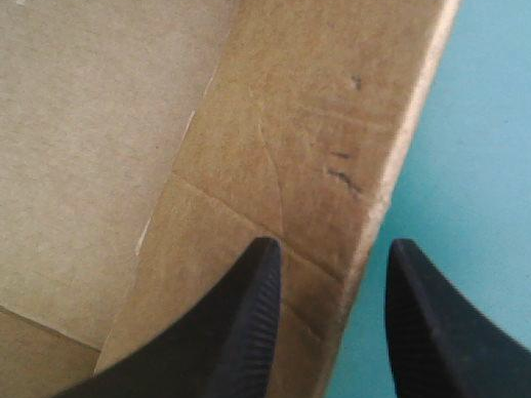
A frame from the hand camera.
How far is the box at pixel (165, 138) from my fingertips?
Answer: 13.2 centimetres
